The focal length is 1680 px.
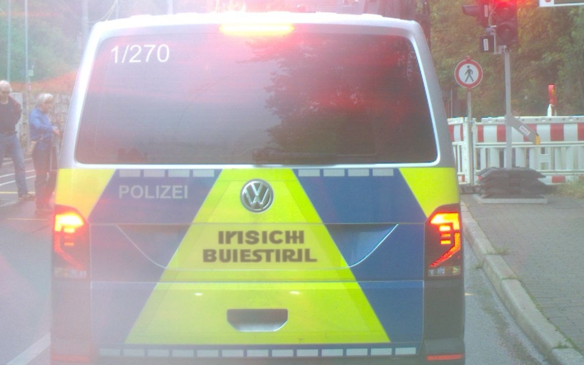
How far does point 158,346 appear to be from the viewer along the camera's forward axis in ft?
23.1

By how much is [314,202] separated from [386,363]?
733mm

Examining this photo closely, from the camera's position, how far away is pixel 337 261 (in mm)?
7030

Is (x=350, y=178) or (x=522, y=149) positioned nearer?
(x=350, y=178)

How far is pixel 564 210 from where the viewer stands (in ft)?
69.6

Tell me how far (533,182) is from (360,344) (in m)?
17.4

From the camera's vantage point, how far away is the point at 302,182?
7008 millimetres

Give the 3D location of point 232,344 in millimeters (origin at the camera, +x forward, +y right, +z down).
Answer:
(6996, -248, 668)

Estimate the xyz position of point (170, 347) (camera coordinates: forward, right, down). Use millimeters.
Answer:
(7029, -509, 682)

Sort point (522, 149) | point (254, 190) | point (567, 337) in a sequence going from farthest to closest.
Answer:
1. point (522, 149)
2. point (567, 337)
3. point (254, 190)

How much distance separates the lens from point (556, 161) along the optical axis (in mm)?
24133

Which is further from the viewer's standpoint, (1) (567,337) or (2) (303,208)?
(1) (567,337)

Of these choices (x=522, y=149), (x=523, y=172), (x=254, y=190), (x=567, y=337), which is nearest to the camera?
(x=254, y=190)

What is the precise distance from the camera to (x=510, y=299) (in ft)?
44.2

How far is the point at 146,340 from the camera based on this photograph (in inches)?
277

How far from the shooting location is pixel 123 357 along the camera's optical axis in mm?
7037

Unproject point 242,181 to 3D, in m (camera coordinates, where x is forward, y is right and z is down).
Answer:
(6.99, -0.21, 0.00)

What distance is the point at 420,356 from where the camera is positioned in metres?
7.05

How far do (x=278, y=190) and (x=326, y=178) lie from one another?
21 cm

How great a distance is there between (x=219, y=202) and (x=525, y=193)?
51.1ft

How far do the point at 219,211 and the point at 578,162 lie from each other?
1779 cm

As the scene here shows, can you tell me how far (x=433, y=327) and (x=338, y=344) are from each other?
16.0 inches

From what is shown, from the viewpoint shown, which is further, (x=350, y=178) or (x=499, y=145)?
(x=499, y=145)
